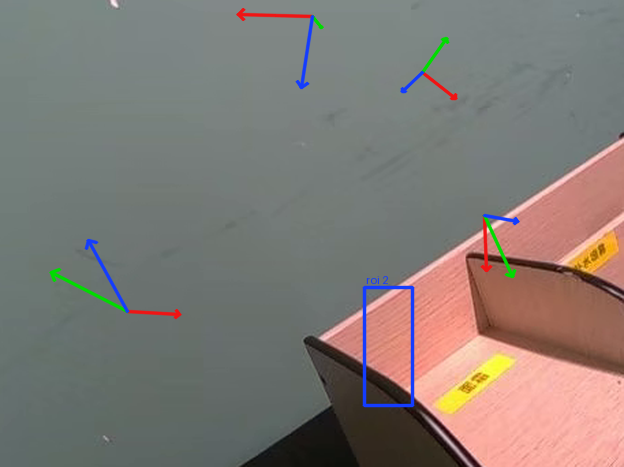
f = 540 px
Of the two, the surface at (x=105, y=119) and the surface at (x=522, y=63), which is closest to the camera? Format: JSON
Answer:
{"answer": "surface at (x=105, y=119)"}
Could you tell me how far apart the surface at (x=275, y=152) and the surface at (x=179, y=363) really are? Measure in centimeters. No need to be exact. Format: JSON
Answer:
{"answer_cm": 18}
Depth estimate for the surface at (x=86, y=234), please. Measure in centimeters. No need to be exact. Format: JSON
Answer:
{"answer_cm": 37}
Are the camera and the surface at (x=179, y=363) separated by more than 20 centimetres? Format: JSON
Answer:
{"answer": true}
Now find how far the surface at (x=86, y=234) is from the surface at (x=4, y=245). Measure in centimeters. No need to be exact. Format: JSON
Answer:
{"answer_cm": 5}
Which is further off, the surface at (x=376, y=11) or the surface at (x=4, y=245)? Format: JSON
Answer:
{"answer": "surface at (x=376, y=11)"}
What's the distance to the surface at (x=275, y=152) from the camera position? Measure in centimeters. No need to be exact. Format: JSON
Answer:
{"answer_cm": 42}
